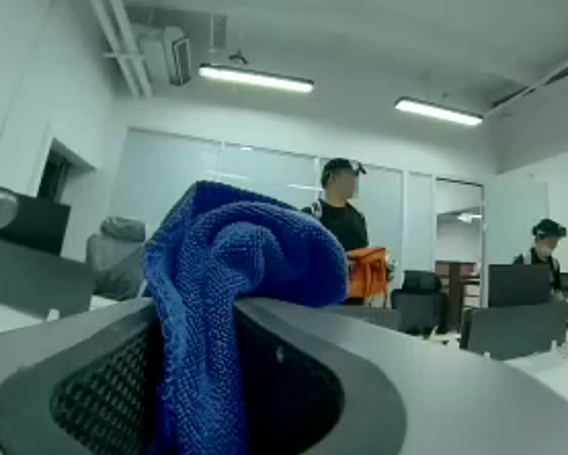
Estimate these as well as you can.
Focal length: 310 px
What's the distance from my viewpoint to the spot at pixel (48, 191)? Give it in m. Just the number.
2.50
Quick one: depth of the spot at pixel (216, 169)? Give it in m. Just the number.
3.31
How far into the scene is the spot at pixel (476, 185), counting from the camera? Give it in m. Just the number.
4.00
